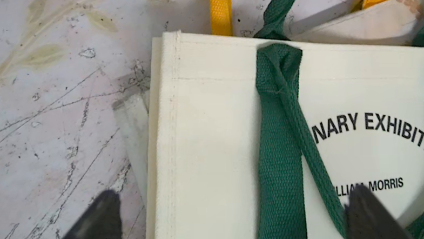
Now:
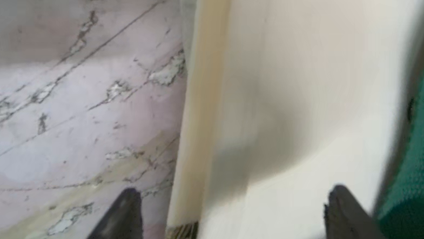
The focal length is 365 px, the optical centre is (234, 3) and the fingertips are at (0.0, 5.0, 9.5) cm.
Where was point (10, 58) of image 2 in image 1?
[36, 201]
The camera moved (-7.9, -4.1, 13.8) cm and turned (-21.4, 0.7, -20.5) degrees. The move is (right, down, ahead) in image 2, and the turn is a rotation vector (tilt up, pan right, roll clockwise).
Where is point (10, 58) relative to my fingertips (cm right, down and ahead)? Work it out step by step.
Match in image 1: (36, 201)
Lens distortion: small, but non-square pixels can throw off triangulation
Depth by eye ≈ 11.7 cm
Right of the camera = (x - centre x) * depth / focal length = (10 - 234) * 11.7 / 365 = -7.2 cm
Down from the camera = (y - centre y) * depth / focal length = (58 - 3) * 11.7 / 365 = 1.8 cm
Offset = (right, down, depth) - fingertips = (-7.2, 1.8, 11.7) - (0.0, 5.0, 9.5) = (-7.2, -3.2, 2.2) cm
Between the fingers? no
